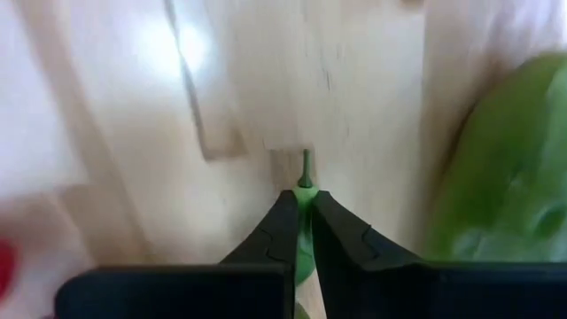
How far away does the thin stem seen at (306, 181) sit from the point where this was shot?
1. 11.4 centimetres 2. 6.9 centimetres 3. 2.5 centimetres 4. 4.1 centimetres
1.

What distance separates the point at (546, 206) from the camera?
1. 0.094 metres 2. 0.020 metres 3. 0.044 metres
1.

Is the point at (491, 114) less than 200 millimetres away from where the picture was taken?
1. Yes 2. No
1.

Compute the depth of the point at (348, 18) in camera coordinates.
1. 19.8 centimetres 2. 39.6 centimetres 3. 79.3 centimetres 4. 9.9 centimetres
4.

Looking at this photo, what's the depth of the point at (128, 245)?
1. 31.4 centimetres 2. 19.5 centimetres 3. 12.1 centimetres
3.

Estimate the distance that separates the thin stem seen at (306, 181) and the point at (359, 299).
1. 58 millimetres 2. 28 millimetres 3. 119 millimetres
1.

